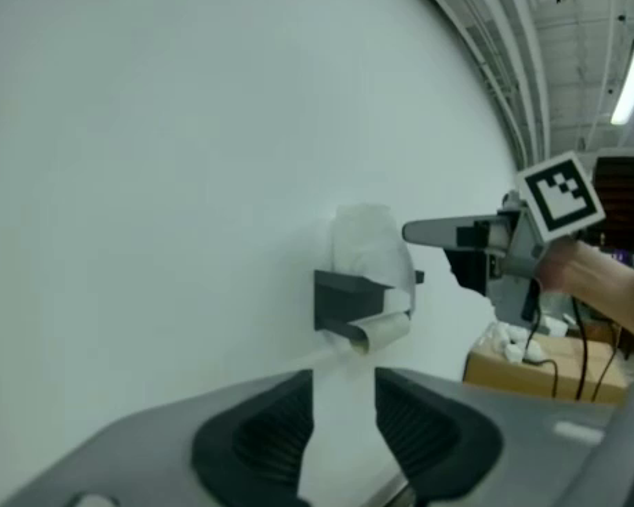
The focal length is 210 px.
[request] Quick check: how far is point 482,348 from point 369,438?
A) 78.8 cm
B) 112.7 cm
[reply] A
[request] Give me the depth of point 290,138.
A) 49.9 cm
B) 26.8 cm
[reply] B
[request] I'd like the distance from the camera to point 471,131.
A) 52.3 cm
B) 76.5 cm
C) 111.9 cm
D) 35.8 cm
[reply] B
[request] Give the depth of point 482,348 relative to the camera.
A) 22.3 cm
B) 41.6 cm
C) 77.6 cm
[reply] C
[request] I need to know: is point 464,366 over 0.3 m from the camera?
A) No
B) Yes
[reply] B
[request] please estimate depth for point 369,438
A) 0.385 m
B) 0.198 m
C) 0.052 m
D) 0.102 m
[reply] A
